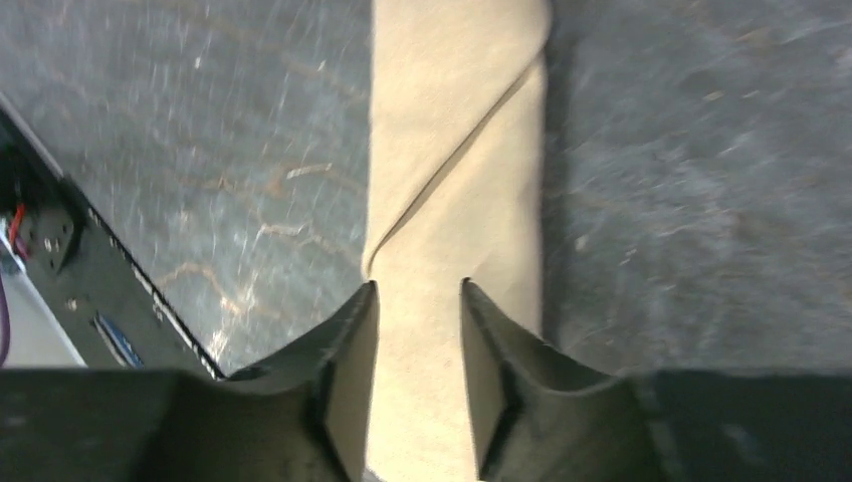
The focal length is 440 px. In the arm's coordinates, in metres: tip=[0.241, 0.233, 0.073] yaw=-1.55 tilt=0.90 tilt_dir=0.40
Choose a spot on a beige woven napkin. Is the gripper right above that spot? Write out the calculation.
Beige woven napkin: at (456, 109)
Spot straight below the gripper: (469, 272)
Gap right in the picture: about -0.002 m
Gap up in the picture: about 0.069 m
Picture right, in the arm's axes = (cos(yaw), sin(yaw)) = (cos(-1.55), sin(-1.55)) = (0.021, -1.000)
Picture up, in the arm's axes = (-sin(yaw), cos(yaw)) = (1.000, 0.021)
Move = gap right * picture right + gap up * picture up = -0.002 * (0.021, -1.000) + 0.069 * (1.000, 0.021) = (0.069, 0.003) m
New position = tip + move = (0.241, 0.233) + (0.069, 0.003) = (0.310, 0.236) m
Distance to move = sqrt(0.069^2 + 0.003^2) = 0.069 m
Lined up (within 0.02 m)? 0.069 >= 0.02, so no
